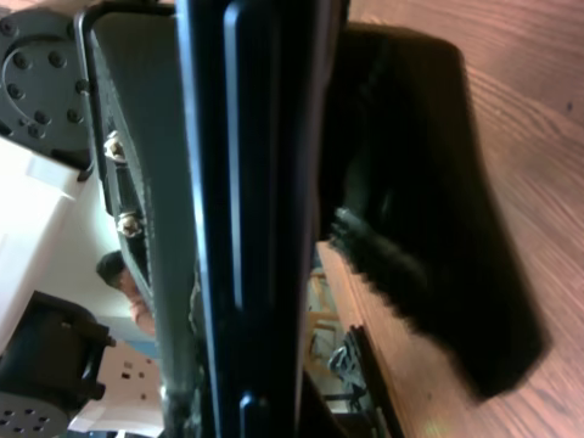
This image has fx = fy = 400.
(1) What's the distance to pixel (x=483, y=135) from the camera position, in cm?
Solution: 38.8 cm
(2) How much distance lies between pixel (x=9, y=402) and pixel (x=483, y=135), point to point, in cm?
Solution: 44.5 cm
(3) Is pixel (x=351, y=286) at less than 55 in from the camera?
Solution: Yes
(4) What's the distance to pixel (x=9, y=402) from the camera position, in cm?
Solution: 25.1 cm
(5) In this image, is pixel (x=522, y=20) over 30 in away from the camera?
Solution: No
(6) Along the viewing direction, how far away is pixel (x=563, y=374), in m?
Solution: 0.288 m
